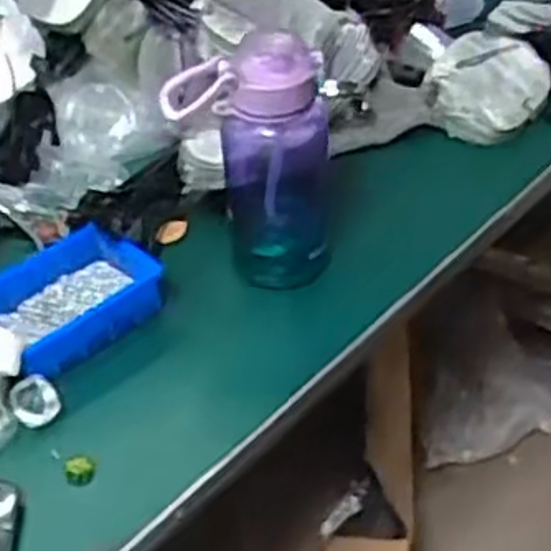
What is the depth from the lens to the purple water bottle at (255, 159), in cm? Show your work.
Opposite edges: (258, 31), (258, 287)
True size across the line of sight ≈ 21.8 cm
Apparent size = 287 − 31 = 256 px
Focal length ≈ 990 px
Distance = focal length × true size ÷ apparent size = 990 × 21.8 ÷ 256 = 84.3 cm
